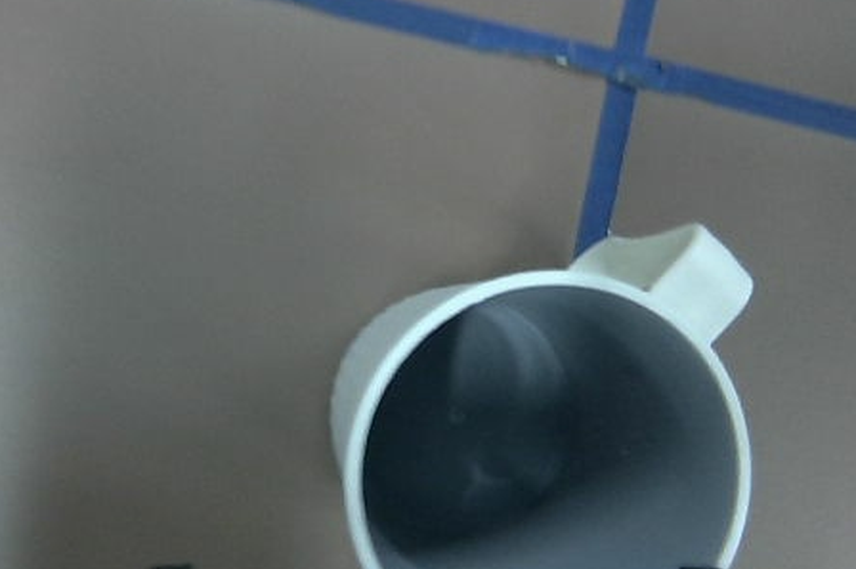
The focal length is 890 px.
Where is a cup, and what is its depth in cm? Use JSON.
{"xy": [539, 424], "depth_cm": 26.9}
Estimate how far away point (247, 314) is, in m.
0.265
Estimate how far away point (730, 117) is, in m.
0.283
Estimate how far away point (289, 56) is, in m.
0.267
